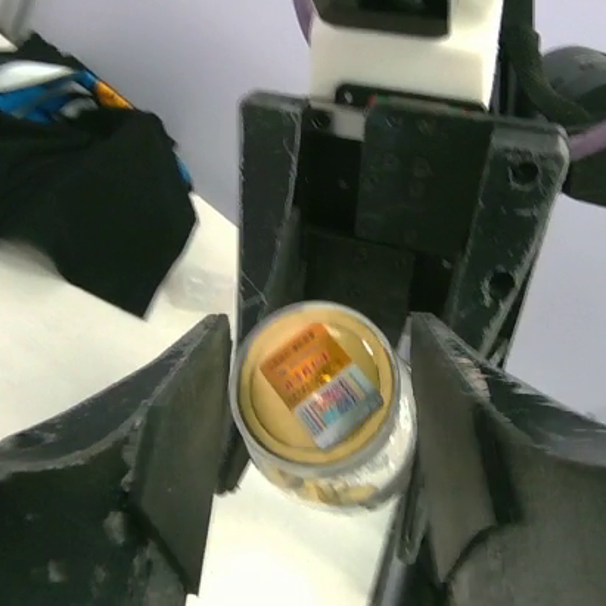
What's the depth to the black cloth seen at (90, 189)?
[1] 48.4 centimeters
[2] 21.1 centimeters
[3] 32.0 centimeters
1
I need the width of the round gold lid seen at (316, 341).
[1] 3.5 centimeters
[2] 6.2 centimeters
1
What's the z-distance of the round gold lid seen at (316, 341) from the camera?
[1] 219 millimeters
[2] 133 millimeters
2
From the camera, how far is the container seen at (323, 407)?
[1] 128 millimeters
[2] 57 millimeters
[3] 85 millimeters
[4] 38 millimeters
1
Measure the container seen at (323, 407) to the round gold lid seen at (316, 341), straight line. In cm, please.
1.5 centimeters.
